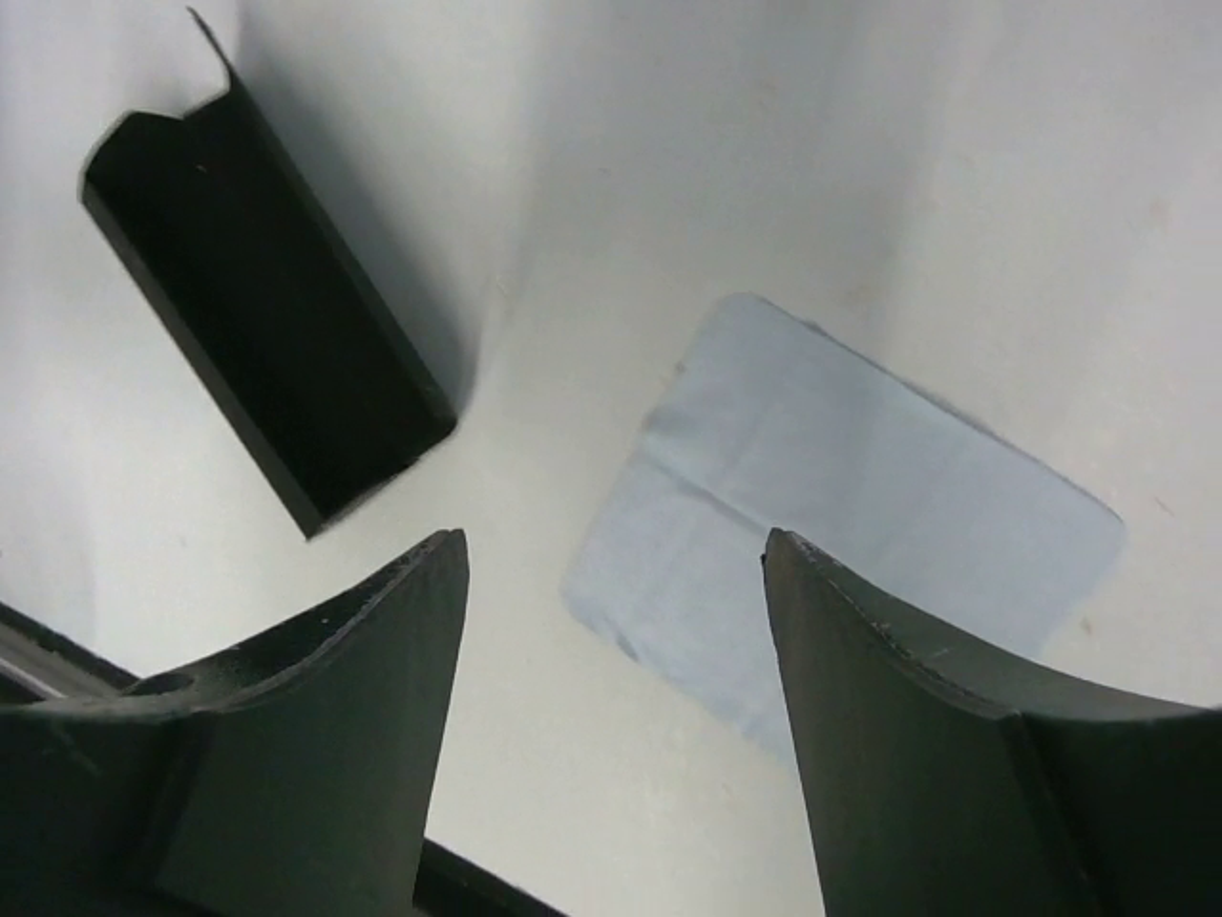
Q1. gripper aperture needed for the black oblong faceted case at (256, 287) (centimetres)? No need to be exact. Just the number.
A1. 8

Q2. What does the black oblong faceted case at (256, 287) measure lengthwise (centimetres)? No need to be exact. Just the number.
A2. 16

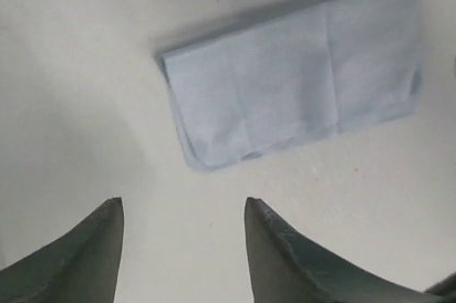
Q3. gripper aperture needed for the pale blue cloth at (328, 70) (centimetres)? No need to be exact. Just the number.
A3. 7

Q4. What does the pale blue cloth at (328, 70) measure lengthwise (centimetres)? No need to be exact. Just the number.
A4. 14

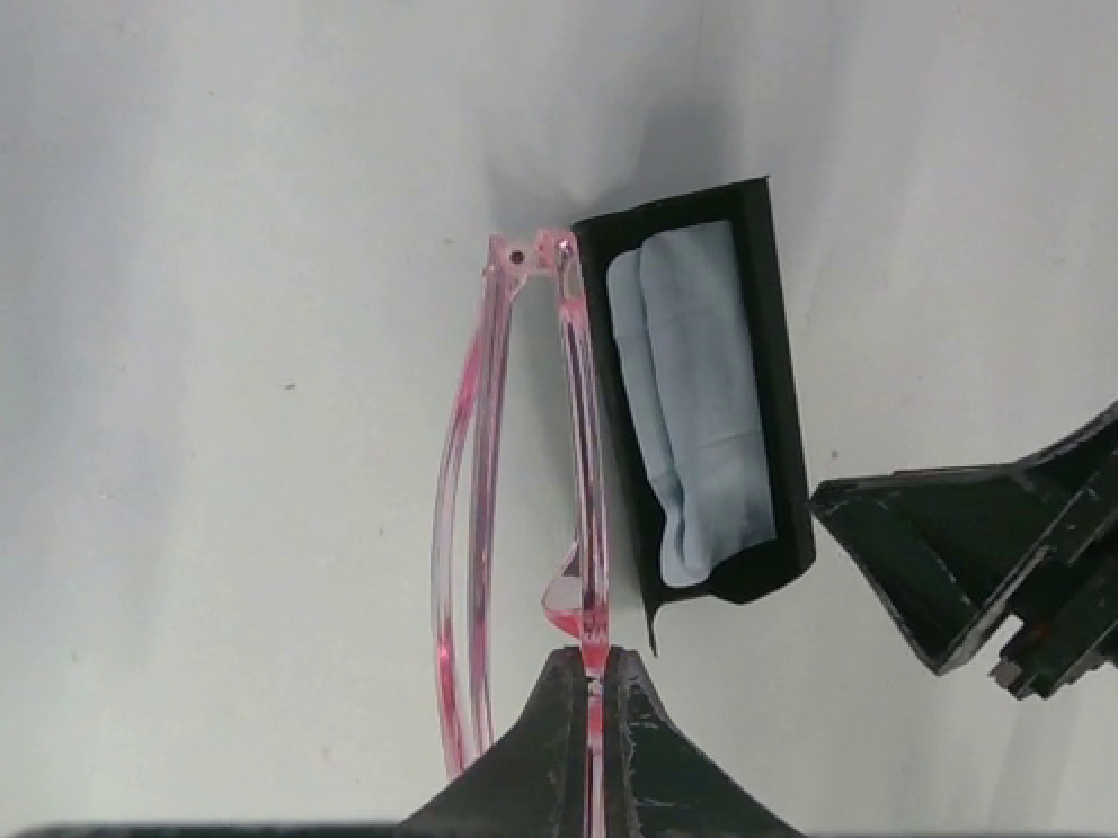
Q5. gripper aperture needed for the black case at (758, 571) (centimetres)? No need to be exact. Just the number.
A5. 8

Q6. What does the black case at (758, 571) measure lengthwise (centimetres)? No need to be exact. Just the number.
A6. 16

